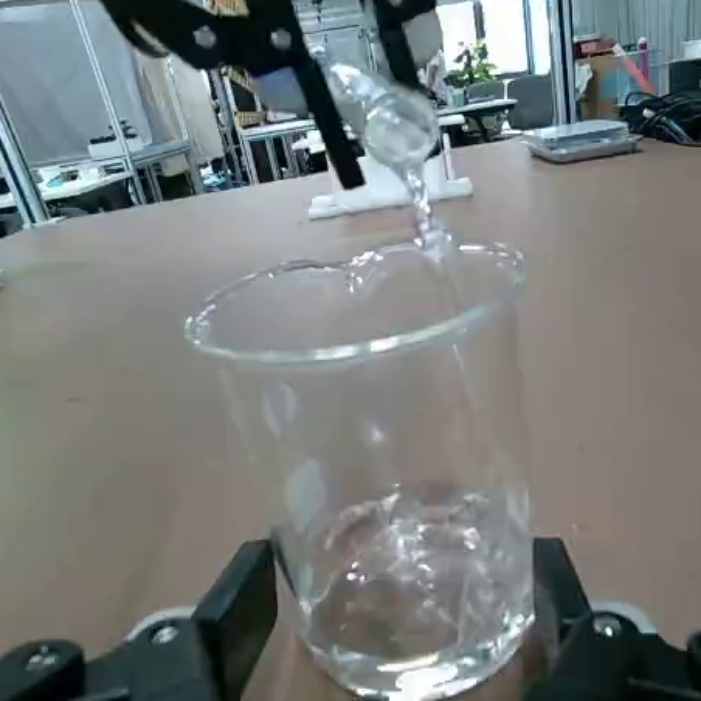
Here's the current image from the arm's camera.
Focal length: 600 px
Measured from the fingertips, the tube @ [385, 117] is 16.4 cm away.
